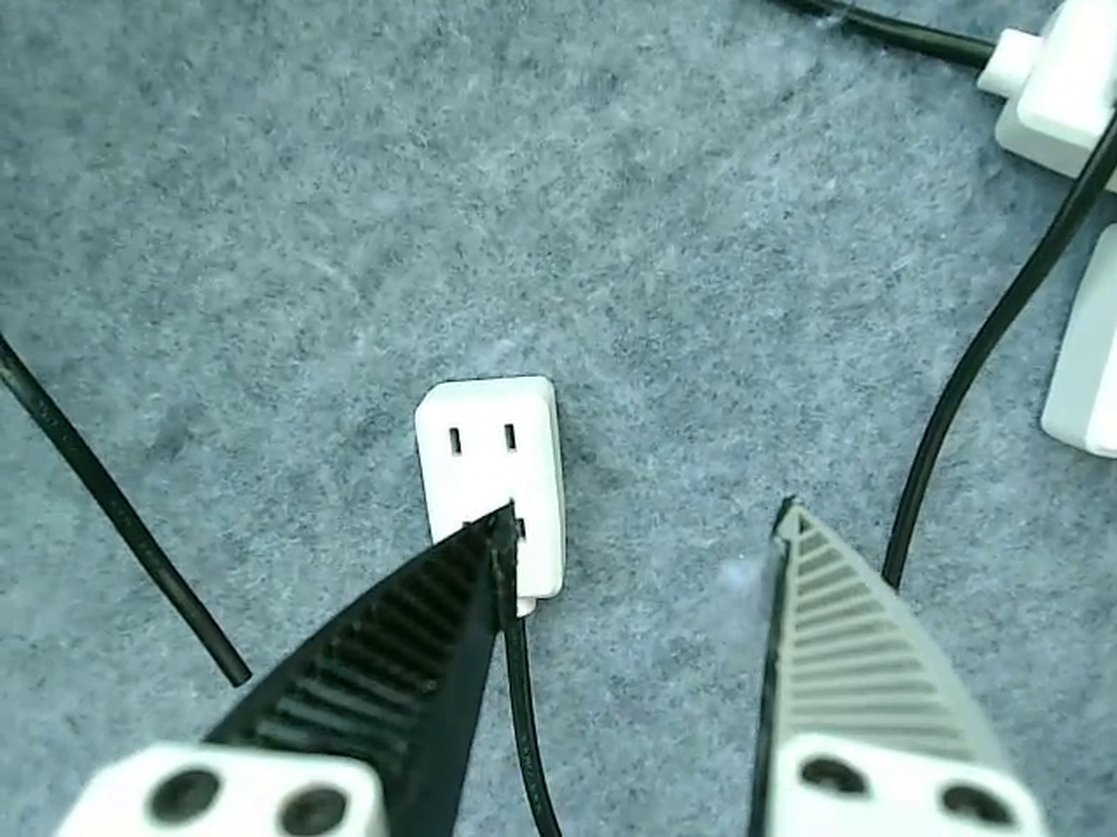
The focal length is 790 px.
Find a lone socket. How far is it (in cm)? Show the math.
Position in the image: (493, 471)
Edge pixels: (426, 504), (563, 490)
Size in pixels = sqrt((563 - 426)**2 + (504 - 490)**2) = 138 px
Real size ~ 3.1 cm
Distance from the camera = focal length * real size / size in pixels = 790 * 3.1 / 138 = 17.7 cm
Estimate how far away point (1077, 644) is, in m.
0.201
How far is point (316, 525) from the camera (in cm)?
19.8
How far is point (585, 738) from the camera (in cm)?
21.4
